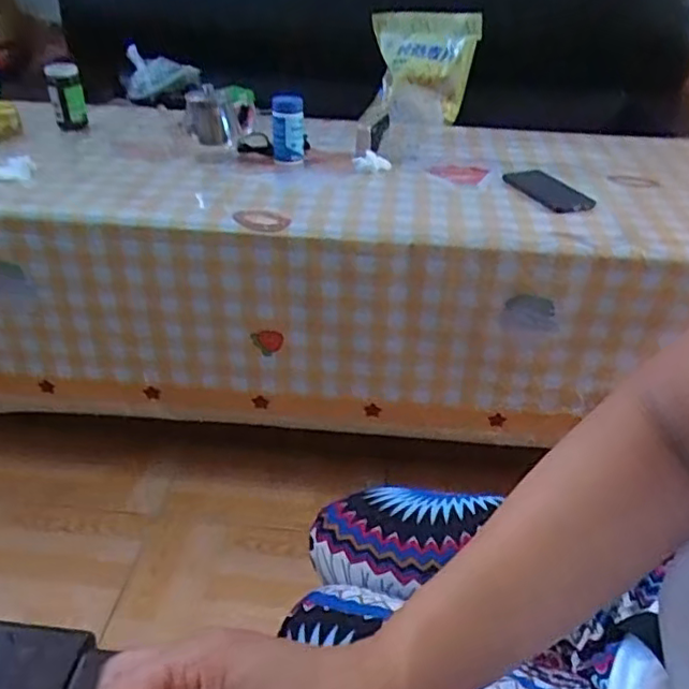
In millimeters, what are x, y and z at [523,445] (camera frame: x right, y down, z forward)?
(292, 166, 1065)

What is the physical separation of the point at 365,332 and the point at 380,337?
0.026m

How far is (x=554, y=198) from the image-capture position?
3.307 ft

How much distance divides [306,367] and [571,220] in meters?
0.460

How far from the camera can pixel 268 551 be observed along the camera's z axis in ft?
3.530

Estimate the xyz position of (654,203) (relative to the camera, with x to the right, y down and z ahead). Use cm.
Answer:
(48.4, -22.0, 101.9)

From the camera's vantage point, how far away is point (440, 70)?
157.0 centimetres

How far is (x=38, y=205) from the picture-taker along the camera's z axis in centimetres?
94.7

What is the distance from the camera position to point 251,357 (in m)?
1.033

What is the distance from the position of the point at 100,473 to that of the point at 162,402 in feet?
0.650

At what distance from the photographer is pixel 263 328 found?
1002mm

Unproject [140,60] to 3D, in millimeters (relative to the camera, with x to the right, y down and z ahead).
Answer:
(-460, -639, 1469)

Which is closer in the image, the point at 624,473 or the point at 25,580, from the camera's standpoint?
the point at 624,473

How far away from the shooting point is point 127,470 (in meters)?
1.165

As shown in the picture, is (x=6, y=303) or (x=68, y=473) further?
(x=68, y=473)

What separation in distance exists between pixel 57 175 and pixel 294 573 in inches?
29.51

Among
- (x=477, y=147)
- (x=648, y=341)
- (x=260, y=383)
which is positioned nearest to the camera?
(x=648, y=341)

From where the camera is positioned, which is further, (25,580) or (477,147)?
(477,147)

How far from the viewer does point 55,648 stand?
0.414 m

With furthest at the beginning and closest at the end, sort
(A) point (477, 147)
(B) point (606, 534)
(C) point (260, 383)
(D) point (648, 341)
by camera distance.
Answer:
(A) point (477, 147) → (C) point (260, 383) → (D) point (648, 341) → (B) point (606, 534)

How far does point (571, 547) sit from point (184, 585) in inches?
31.90

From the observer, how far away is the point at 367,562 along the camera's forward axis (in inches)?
22.94

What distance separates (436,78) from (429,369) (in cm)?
87.6
